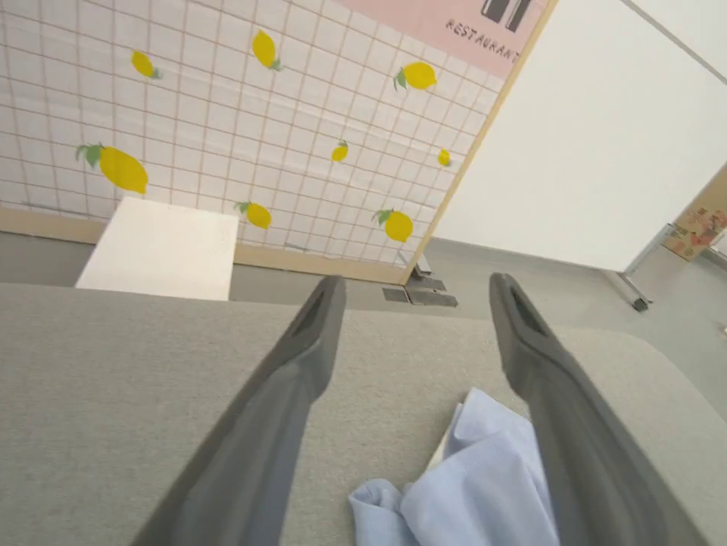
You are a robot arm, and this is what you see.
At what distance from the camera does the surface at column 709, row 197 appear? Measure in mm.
2006 millimeters
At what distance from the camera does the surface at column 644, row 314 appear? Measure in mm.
1441 millimeters
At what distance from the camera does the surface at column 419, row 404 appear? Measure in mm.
354 millimeters
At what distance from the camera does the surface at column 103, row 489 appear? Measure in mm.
235 millimeters
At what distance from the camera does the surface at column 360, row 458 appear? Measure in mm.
297 millimeters
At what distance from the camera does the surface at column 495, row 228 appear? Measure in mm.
1183 millimeters
